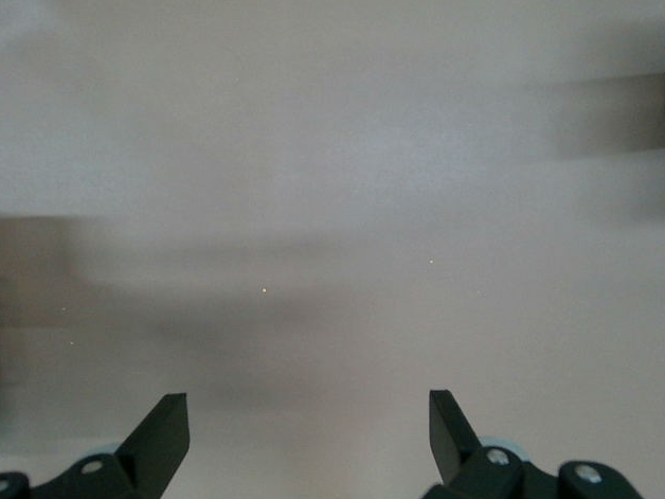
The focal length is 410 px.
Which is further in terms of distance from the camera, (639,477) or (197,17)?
(639,477)

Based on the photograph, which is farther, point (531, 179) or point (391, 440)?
point (391, 440)

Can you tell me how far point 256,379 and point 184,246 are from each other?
229 millimetres

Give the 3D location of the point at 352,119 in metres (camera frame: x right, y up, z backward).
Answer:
(0.027, 0.181, -0.570)

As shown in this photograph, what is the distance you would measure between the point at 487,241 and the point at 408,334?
17.7 cm

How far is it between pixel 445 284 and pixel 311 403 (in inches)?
10.67

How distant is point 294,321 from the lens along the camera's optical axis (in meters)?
0.612

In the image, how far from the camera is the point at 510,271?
58.5cm

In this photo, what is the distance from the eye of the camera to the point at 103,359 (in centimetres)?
63.8

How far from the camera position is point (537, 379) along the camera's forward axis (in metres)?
0.602

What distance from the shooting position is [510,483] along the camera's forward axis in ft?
0.319

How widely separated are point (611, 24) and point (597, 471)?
2.092ft

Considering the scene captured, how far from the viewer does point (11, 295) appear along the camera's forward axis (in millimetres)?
633

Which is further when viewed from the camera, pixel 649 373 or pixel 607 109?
pixel 649 373

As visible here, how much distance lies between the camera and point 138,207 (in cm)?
60.4

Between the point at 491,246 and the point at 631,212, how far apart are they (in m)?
0.198

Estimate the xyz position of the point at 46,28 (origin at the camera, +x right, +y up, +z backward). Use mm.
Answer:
(-405, 313, -578)

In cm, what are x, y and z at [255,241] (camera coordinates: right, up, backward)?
(-11.2, 1.2, -60.0)

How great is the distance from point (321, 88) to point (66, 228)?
0.432 m

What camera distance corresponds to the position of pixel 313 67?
56.5cm

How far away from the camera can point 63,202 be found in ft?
1.999
